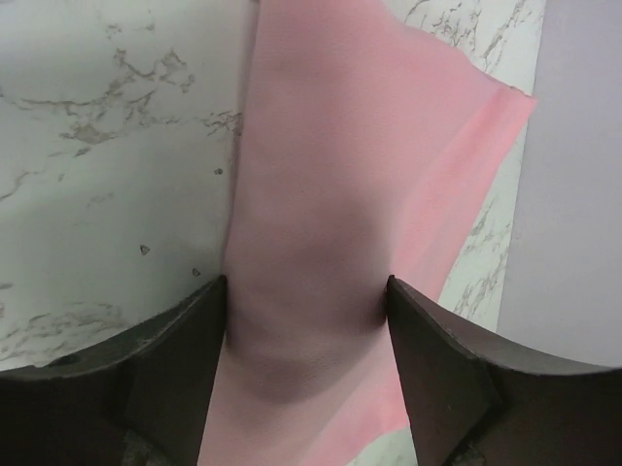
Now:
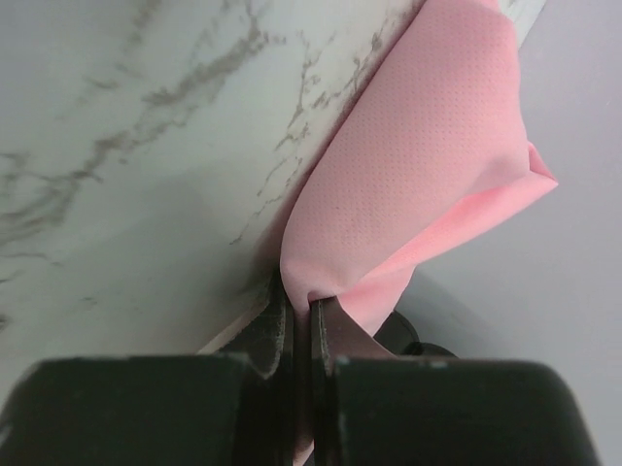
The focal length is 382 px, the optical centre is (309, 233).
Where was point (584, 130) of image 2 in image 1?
[577, 262]
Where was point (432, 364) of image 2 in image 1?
on the gripper
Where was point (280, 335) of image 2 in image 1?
on the gripper
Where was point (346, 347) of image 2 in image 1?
on the gripper
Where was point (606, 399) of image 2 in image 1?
out of view
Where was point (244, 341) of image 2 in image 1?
on the gripper
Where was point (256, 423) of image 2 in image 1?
on the gripper
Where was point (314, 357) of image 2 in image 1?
on the gripper
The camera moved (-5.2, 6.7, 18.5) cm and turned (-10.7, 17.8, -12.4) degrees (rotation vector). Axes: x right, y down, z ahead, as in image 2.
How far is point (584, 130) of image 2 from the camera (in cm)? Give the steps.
Match in image 1: (577, 262)
Lens distortion: small
Without the rotation = (577, 262) rotated by (10.7, -17.8, 12.4) degrees = (424, 228)
Parallax in x = 424 - 584 = -160 px
Pixels from centre = 424 - 309 = 115 px
Depth = (focal length * move right - pixels from centre * move ahead) / parallax = (382 * (-5.2) - 115 * 18.5) / (-160) = (-1986.4 - 2127.5) / (-160) = -4113.9 / (-160) = 25.7 cm
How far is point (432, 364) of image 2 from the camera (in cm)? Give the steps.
Match in image 1: it moves with the camera, so can't triangulate
Depth by eye: about 3.4 cm
